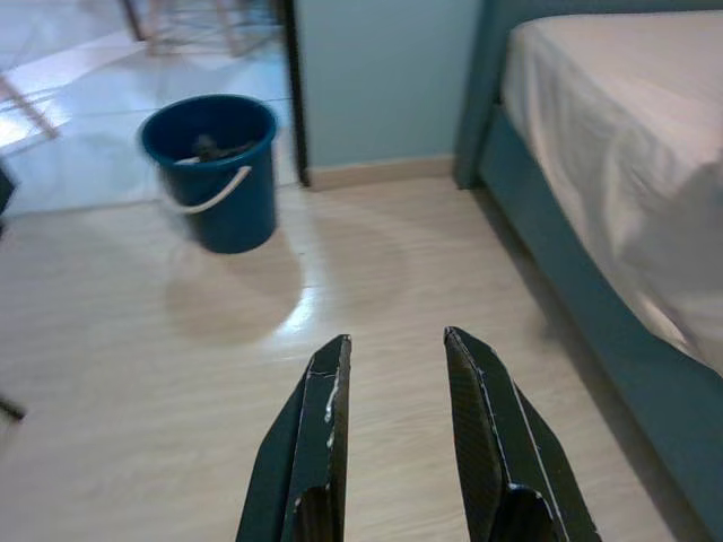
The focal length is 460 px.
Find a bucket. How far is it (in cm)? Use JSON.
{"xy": [224, 197], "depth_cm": 92.0}
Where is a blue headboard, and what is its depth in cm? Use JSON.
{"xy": [478, 102], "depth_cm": 105.6}
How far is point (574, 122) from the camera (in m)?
0.782
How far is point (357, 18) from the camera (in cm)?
94.2
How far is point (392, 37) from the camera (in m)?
0.981
